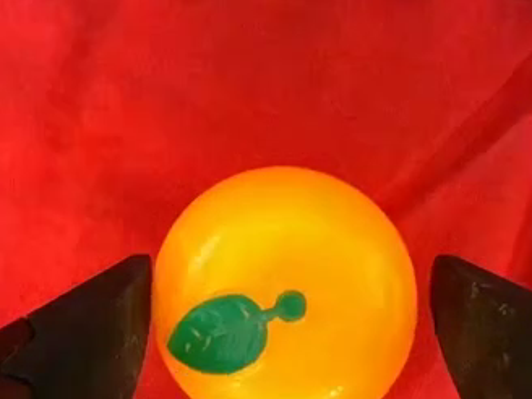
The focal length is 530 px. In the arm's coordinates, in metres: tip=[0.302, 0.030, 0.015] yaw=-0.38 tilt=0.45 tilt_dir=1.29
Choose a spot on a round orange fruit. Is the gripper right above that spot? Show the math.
Round orange fruit: pixel (283, 300)
Going straight down, the gripper lands at: (280, 282)
Error right in the image ≈ 0.000 m
Error up in the image ≈ -0.002 m
Image right, in the arm's axes = (cos(yaw), sin(yaw)) = (cos(-0.38), sin(-0.38)) = (0.929, -0.371)
Image up, in the arm's axes = (-sin(yaw), cos(yaw)) = (0.371, 0.929)
Move = error right × image right + error up × image up = 0.000 × (0.929, -0.371) + (-0.002) × (0.371, 0.929) = (-0.001, -0.002) m
Target = tip + move = (0.302, 0.030) + (-0.001, -0.002) = (0.301, 0.028) m
Length of the move = √((-0.001)² + (-0.002)²) = 0.002 m
Lined up (within 0.02 m)? 0.002 < 0.02, so yes
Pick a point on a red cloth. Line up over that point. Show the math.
Red cloth: pixel (8, 62)
Going straight down, the gripper lands at: (280, 282)
Error right in the image ≈ -0.069 m
Error up in the image ≈ 0.055 m
Image right, in the arm's axes = (cos(yaw), sin(yaw)) = (cos(-0.38), sin(-0.38)) = (0.929, -0.371)
Image up, in the arm's axes = (-sin(yaw), cos(yaw)) = (0.371, 0.929)
Move = error right × image right + error up × image up = -0.069 × (0.929, -0.371) + 0.055 × (0.371, 0.929) = (-0.044, 0.077) m
Target = tip + move = (0.302, 0.030) + (-0.044, 0.077) = (0.258, 0.107) m
Length of the move = √((-0.044)² + 0.077²) = 0.089 m
Lined up before moving (within 0.02 m)? 0.089 ≥ 0.02, so no
